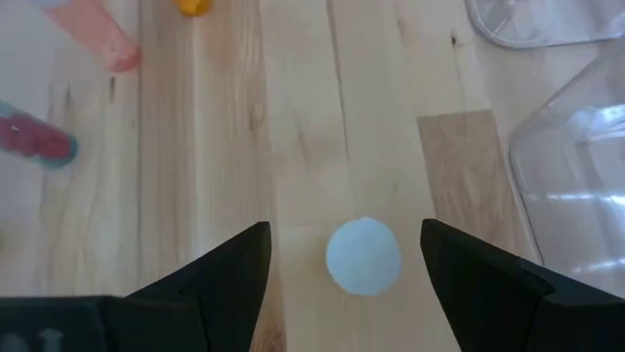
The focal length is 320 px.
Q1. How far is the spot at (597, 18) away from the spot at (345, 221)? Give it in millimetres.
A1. approximately 213 mm

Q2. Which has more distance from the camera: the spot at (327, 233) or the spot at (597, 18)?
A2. the spot at (597, 18)

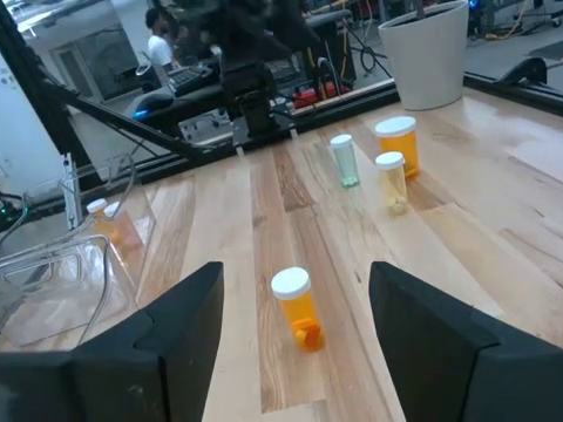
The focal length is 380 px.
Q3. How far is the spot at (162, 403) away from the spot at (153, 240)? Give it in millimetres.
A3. approximately 573 mm

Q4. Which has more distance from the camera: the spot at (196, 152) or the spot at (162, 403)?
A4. the spot at (196, 152)

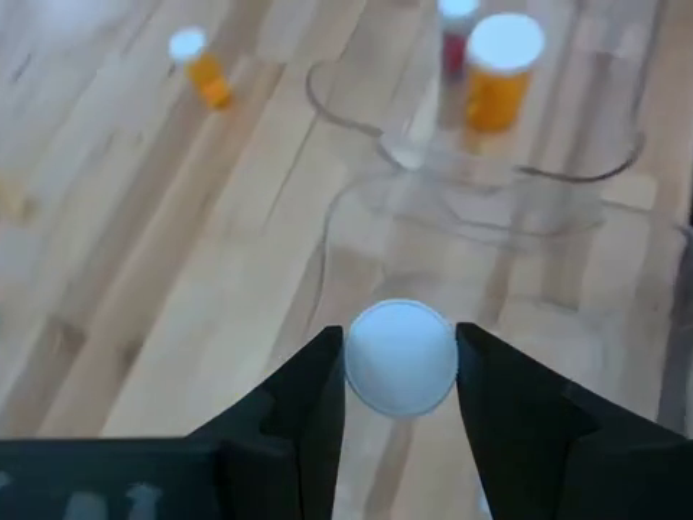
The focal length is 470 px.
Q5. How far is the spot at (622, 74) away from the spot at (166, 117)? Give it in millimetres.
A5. approximately 367 mm

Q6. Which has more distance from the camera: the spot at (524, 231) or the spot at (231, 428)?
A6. the spot at (524, 231)

